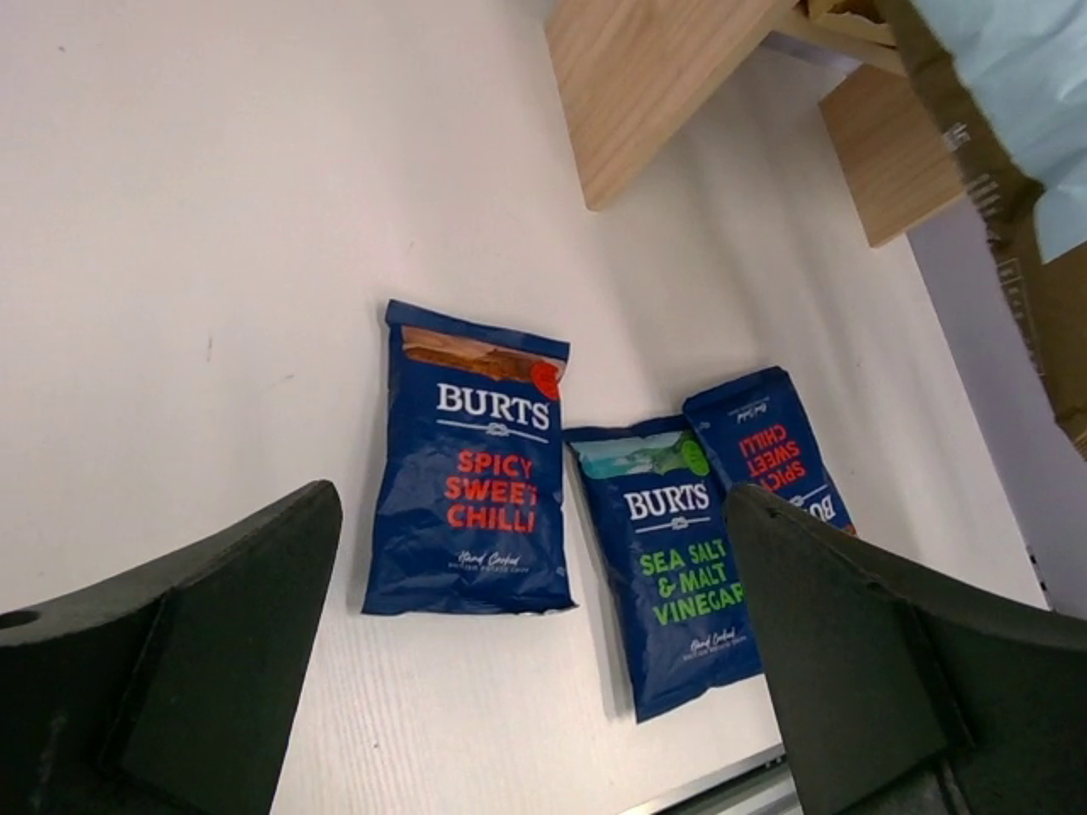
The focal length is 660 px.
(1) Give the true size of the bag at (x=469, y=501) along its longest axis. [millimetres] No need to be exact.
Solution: 190 mm
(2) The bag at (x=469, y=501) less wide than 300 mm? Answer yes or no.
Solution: yes
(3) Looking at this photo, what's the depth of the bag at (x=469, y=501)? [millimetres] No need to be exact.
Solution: 398 mm
